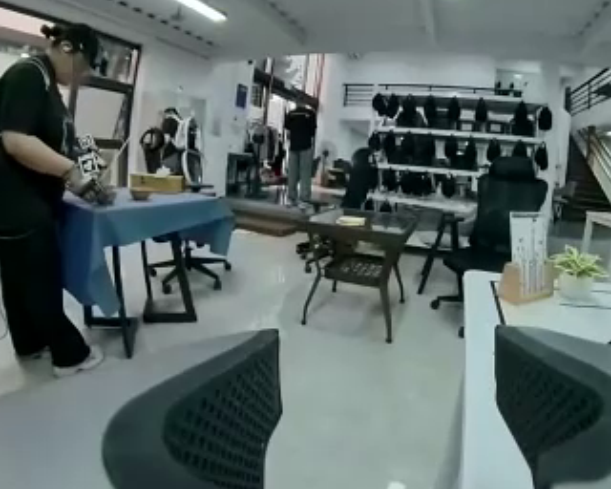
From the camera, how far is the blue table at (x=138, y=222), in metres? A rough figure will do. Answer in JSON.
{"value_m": 1.3}
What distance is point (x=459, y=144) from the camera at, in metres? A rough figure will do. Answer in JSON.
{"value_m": 2.7}
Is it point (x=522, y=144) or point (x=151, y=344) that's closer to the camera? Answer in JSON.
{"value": "point (x=151, y=344)"}
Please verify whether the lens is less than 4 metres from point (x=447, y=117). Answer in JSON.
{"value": true}
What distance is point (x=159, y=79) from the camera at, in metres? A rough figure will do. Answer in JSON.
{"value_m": 4.0}
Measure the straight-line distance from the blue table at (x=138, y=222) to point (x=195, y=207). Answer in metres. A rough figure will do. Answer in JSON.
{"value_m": 0.3}
